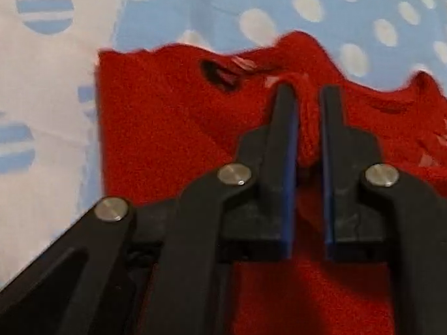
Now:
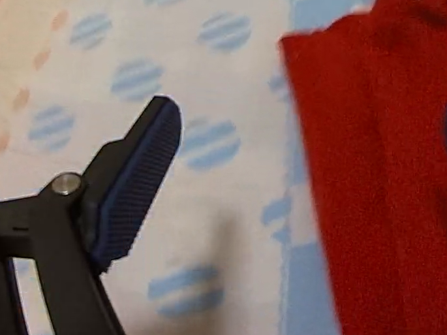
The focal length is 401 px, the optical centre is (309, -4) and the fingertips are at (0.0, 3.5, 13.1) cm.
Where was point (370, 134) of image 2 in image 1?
[170, 189]
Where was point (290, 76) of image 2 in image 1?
[101, 93]
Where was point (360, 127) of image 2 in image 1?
[161, 178]
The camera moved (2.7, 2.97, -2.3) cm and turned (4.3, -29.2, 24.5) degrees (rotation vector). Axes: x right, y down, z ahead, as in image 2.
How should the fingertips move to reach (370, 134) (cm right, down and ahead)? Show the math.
Same point in image 1: (170, 189)
Lens distortion: too large to triangulate
Depth by eye ≈ 15.3 cm
Right of the camera ≈ 2.5 cm
Down from the camera ≈ 5.5 cm
Offset = (right, down, depth) − fingertips = (2.5, 5.5, 15.3) − (0.0, 3.5, 13.1) = (2.5, 2.0, 2.2) cm
Is that point where the fingertips would close? no
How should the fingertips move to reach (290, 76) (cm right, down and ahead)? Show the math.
Same point in image 1: (101, 93)
Lens distortion: too large to triangulate
Depth by eye ≈ 17.6 cm
Right of the camera = (x − centre x) × depth / focal length = (290 − 309) × 17.6 / 401 = -0.8 cm
Down from the camera = (y − centre y) × depth / focal length = (76 − (-4)) × 17.6 / 401 = 3.5 cm
Offset = (right, down, depth) − fingertips = (-0.8, 3.5, 17.6) − (0.0, 3.5, 13.1) = (-0.8, 0.0, 4.5) cm
Is that point where the fingertips would close? no
